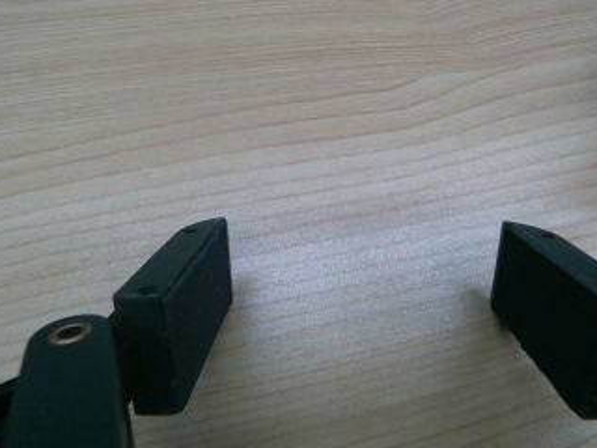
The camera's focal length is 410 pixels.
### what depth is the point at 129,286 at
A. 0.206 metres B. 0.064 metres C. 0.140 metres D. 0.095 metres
B.

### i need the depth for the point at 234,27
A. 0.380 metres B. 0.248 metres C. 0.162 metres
C.

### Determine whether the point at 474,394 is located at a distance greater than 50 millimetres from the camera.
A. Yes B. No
A.

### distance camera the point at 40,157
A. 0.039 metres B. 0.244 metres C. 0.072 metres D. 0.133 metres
D.

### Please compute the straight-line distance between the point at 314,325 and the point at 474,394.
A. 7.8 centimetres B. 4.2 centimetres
B.

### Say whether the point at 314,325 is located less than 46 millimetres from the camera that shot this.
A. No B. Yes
A.

